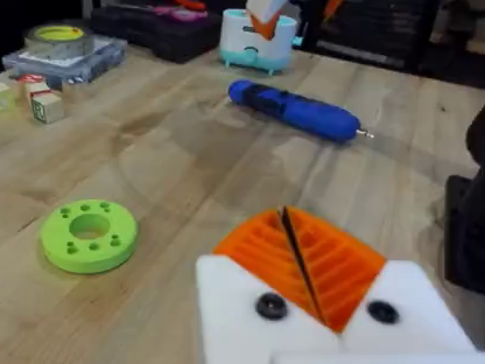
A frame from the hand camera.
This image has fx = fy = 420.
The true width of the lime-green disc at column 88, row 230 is 9 cm.
